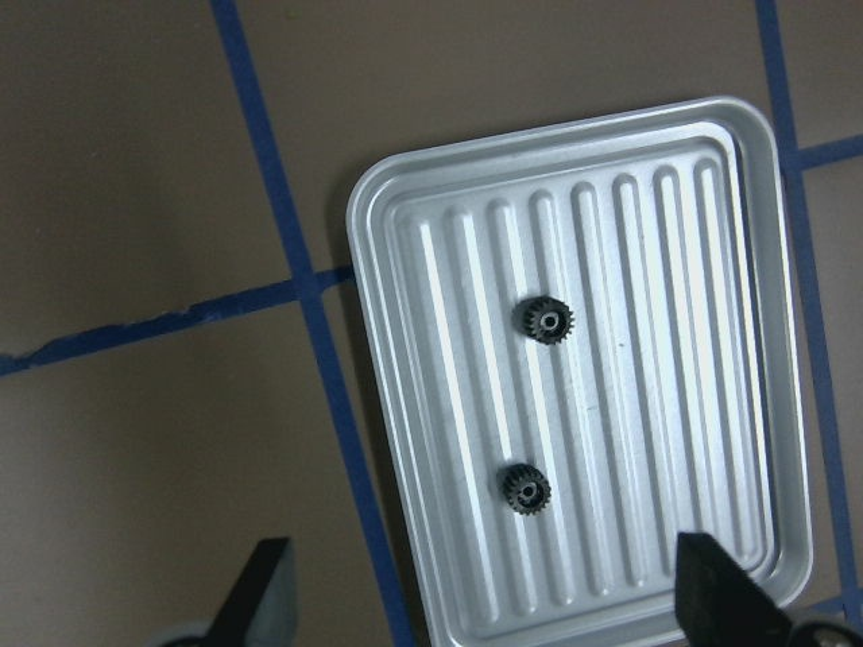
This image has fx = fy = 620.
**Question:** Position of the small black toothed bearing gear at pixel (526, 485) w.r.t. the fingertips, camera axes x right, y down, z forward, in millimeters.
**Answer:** [31, 19, 137]

